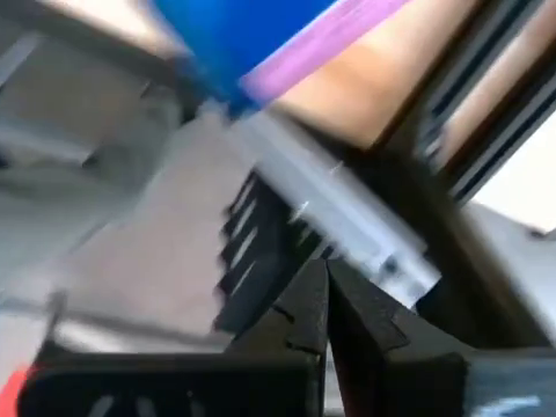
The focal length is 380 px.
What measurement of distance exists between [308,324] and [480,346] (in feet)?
0.298

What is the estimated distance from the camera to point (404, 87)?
21.0 centimetres

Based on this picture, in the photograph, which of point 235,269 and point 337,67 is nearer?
point 337,67

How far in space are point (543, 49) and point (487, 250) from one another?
0.116 meters

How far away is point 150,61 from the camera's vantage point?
199 mm

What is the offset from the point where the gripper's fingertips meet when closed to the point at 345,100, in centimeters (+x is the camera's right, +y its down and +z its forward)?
(2.4, -8.1, 10.6)

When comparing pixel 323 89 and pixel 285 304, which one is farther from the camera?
pixel 323 89

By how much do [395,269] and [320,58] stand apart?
4.13 inches

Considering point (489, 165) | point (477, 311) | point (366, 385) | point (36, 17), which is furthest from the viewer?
point (489, 165)

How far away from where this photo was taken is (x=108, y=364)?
0.035m

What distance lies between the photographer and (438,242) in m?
0.156

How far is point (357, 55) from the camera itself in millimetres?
198

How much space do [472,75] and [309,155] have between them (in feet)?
0.310

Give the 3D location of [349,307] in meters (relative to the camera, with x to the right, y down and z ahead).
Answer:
(0.015, 0.020, 0.077)

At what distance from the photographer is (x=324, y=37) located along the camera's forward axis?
0.079 m

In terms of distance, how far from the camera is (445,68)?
19.5 centimetres

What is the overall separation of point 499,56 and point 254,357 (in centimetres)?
20.9

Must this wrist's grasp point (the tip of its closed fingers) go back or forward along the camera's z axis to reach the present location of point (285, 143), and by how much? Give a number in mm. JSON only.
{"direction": "forward", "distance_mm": 85}

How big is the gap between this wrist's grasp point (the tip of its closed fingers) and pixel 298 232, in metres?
0.181

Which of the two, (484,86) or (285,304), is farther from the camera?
(484,86)

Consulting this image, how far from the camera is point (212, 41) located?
0.251ft

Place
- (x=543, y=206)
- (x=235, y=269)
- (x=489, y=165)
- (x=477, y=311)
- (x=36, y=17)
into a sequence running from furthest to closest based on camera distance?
(x=235, y=269), (x=543, y=206), (x=489, y=165), (x=36, y=17), (x=477, y=311)

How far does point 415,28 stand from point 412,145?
6.0 centimetres

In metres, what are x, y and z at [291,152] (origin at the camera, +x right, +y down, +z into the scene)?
(0.007, -0.029, 0.191)

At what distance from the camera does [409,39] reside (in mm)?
194

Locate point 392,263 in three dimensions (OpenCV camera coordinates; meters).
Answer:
(0.050, 0.024, 0.162)

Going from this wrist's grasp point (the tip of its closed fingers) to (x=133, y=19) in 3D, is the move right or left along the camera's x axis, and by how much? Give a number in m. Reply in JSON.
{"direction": "left", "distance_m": 0.086}
